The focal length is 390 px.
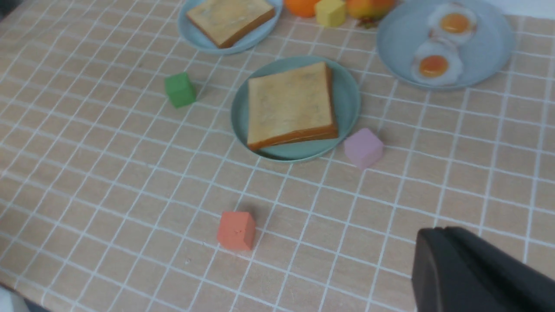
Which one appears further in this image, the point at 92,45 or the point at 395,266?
the point at 92,45

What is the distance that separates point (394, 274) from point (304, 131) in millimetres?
433

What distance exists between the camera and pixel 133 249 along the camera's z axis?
52.8 cm

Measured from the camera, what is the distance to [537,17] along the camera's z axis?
1.996 feet

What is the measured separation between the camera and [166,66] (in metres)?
0.69

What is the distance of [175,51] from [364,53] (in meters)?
0.33

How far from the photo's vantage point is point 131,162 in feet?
1.98

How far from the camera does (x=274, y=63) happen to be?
25.14 inches

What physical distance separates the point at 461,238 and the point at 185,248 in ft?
1.48

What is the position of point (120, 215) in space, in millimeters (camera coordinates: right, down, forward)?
(-226, 80, 559)

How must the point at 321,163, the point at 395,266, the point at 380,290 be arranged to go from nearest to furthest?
the point at 395,266
the point at 380,290
the point at 321,163

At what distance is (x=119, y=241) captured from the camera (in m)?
0.54

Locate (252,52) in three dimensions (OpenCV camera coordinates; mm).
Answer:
(-47, -184, 676)

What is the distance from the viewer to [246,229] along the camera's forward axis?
18.79 inches

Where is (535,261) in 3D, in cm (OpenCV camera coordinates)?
(28.3, 11.3, 43.5)

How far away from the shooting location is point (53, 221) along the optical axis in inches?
22.65

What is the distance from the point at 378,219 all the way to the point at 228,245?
0.622ft

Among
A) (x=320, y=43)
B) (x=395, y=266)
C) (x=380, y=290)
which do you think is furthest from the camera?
(x=320, y=43)

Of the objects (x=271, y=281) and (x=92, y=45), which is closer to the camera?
(x=271, y=281)

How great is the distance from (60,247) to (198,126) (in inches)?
10.18

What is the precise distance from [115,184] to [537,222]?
1.840 feet

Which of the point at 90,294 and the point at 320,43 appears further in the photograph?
the point at 320,43

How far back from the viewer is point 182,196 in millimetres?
556
